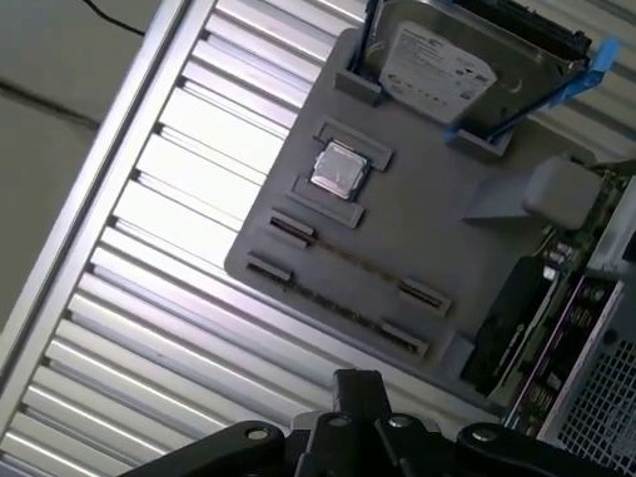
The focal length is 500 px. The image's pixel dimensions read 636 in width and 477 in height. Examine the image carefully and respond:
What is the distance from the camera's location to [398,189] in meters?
0.37

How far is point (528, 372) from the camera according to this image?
0.38m

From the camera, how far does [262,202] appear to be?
1.204ft

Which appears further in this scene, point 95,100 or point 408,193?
point 95,100

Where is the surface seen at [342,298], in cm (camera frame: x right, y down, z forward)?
(1.8, 4.4, 36.8)

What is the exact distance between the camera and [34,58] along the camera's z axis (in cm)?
116.9

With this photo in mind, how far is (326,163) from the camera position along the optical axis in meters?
0.35

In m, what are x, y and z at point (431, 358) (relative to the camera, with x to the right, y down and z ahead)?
(0.085, 0.090, 0.371)

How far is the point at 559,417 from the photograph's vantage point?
0.32 meters

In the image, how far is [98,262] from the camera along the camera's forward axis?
0.38m

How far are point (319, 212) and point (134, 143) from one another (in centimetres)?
15.1

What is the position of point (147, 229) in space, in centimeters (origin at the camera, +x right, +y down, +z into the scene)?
(-13.0, -0.7, 37.7)

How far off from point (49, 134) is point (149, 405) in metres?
1.00

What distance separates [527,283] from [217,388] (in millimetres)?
236

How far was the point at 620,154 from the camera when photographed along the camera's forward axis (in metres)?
0.37

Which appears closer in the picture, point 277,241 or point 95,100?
point 277,241

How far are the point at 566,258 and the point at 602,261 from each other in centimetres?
8.7

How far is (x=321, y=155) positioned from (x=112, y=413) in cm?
25.3

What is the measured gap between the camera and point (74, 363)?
380 mm

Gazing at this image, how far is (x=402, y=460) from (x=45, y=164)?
1268 mm

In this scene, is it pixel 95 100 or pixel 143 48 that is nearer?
pixel 143 48
